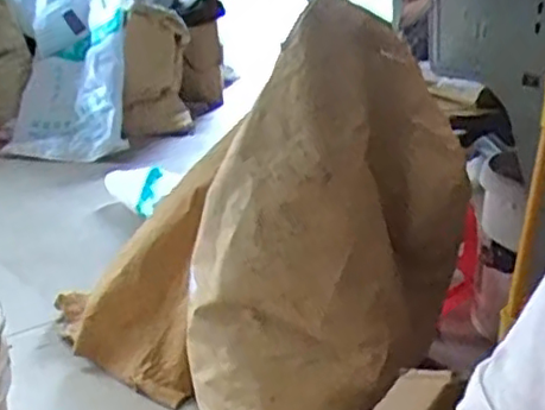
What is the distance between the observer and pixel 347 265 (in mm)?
1014

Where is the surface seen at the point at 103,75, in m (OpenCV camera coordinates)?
(-0.612, -0.469, 2.695)

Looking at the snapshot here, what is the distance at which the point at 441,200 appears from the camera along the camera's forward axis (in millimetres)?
1037

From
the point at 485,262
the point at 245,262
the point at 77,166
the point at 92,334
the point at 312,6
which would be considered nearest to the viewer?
the point at 312,6

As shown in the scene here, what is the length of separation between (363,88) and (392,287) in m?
0.297

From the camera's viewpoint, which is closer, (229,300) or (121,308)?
(229,300)

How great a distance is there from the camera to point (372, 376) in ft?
3.510

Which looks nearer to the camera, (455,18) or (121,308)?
(455,18)

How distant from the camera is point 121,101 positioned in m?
2.636

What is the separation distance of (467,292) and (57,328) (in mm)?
844

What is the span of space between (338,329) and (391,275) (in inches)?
4.70

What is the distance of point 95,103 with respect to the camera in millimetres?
2675

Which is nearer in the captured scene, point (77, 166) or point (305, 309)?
point (305, 309)

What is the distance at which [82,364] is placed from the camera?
1332 mm

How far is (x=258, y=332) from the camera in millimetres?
1060

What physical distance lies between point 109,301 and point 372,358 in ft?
1.684

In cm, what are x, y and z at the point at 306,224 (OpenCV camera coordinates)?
(4.6, 2.6, 99.6)

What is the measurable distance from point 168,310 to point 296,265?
1.404 ft

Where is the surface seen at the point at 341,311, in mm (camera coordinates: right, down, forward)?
(96, 148, 1031)

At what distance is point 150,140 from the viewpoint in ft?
9.258

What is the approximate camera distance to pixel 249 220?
1.030 meters

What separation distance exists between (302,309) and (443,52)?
1.539 ft

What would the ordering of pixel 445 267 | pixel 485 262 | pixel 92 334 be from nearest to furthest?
pixel 445 267, pixel 92 334, pixel 485 262
